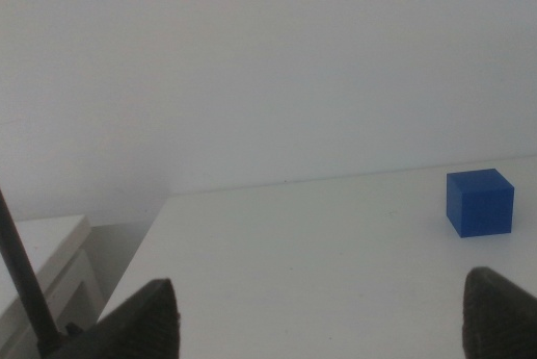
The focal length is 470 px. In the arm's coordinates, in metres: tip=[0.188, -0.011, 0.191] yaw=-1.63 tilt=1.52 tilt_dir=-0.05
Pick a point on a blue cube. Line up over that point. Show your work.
Blue cube: pixel (480, 203)
Spot straight below the gripper: below the image
Gap right in the image ~ 0.150 m
Gap up in the image ~ 0.318 m
Image right, in the arm's axes = (cos(yaw), sin(yaw)) = (cos(-1.63), sin(-1.63)) = (-0.059, -0.998)
Image up, in the arm's axes = (-sin(yaw), cos(yaw)) = (0.998, -0.059)
Move = gap right * image right + gap up * image up = 0.150 * (-0.059, -0.998) + 0.318 * (0.998, -0.059) = (0.309, -0.168) m
New position = tip + move = (0.188, -0.011) + (0.309, -0.168) = (0.497, -0.179) m
Distance to move = sqrt(0.309**2 + (-0.168)**2) = 0.352 m
Lined up already (within 0.02 m)? 0.352 >= 0.02, so no
